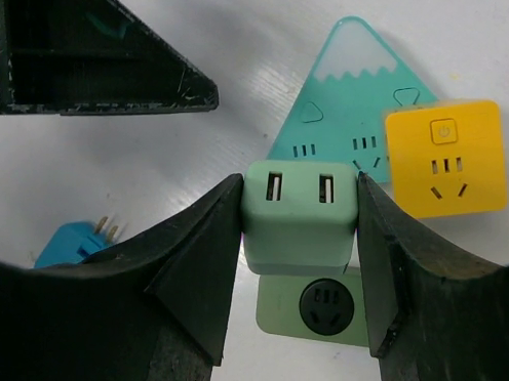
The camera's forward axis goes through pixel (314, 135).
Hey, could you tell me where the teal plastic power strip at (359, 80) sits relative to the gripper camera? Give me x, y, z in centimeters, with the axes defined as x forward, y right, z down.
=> (27.4, 3.1, -3.7)
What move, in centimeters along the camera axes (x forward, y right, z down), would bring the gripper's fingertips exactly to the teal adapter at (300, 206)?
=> (-1.6, 0.1, 0.5)
